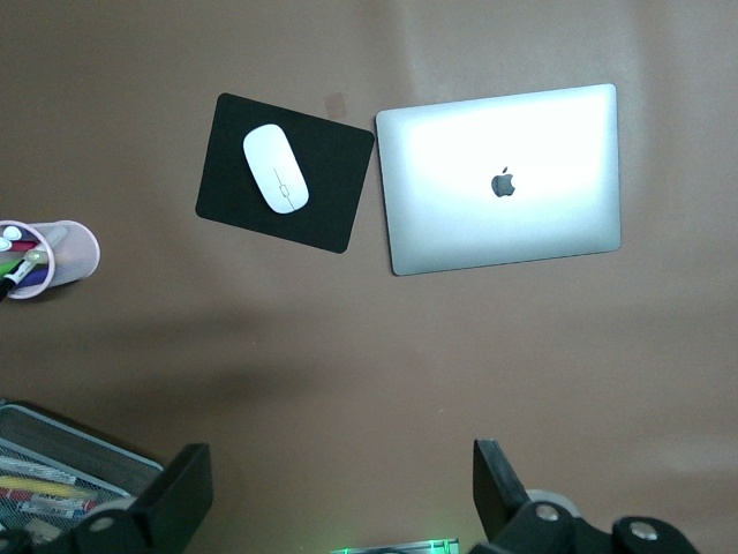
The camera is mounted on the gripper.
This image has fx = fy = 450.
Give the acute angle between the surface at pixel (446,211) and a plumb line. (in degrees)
90
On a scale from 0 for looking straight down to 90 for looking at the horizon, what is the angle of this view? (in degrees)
9
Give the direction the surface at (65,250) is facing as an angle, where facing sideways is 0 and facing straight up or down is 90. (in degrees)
3
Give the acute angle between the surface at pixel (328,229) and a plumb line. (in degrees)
90
